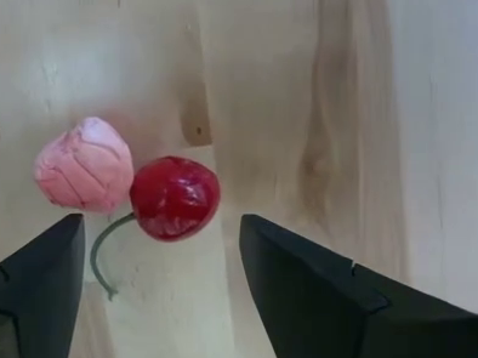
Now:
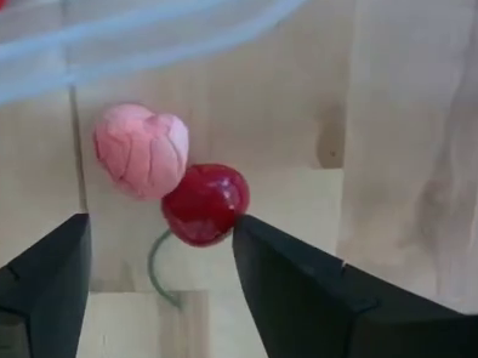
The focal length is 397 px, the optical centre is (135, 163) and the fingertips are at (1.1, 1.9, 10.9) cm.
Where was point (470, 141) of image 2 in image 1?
[341, 100]
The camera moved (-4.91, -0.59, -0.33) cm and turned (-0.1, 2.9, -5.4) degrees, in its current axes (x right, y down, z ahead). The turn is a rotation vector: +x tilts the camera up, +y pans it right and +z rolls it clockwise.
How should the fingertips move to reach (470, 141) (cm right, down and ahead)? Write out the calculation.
In image 1: (341, 100)
Lens distortion: small
Without the rotation = (341, 100) rotated by (0.1, -2.9, 5.4) degrees = (321, 119)
Disparity in x = 321 - 470 = -149 px
Pixels from centre = 321 - 135 = 186 px
Depth = (focal length * move right - pixels from centre * move ahead) / disparity = (397 * (-4.91) - 186 * (-0.33)) / (-149) = (-1949.27 - (-61.38)) / (-149) = -1887.89 / (-149) = 12.7 cm
Right of the camera: about 10.9 cm
Down from the camera: about -0.7 cm
From the fingertips = (right, down, depth) - fingertips = (10.9, -0.7, 12.7) - (1.1, 1.9, 10.9) = (9.8, -2.6, 1.8) cm
If I closed now, would that point be between the fingertips? no
